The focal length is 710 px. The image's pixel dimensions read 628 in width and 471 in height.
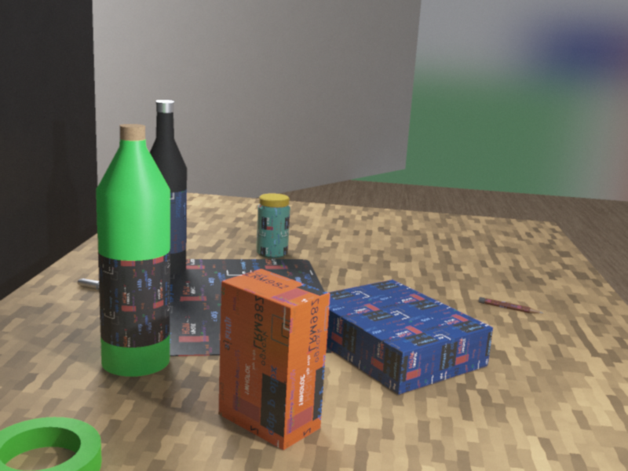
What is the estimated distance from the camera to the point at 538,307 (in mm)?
1215

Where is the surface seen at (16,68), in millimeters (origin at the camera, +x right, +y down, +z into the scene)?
(-602, -337, 1427)

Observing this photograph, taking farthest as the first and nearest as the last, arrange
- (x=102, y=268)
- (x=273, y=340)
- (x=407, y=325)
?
1. (x=407, y=325)
2. (x=102, y=268)
3. (x=273, y=340)

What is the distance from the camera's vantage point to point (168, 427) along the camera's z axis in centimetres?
79.2

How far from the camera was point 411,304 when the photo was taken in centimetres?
102.8

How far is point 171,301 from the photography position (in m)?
1.14

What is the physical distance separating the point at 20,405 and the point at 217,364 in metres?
0.25

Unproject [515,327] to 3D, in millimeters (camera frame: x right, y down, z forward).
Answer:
(320, 147, 1123)

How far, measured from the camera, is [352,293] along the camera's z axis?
1.05 meters

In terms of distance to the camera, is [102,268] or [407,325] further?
[407,325]

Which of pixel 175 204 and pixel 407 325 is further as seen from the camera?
pixel 175 204

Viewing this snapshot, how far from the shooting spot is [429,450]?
77.7 centimetres

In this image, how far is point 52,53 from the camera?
5.171 ft

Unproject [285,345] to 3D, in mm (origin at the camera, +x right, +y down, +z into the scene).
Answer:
(-30, 113, 729)

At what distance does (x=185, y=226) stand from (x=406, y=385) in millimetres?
545

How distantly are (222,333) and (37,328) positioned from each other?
374 millimetres

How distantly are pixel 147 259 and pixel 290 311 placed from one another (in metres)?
0.23

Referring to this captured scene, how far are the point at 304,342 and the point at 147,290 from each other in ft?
0.77

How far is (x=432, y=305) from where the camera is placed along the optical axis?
1027 mm

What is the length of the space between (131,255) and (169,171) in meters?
0.38

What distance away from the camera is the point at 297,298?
2.424 ft

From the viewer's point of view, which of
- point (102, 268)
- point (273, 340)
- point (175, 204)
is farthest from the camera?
point (175, 204)

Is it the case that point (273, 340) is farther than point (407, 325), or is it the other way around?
point (407, 325)
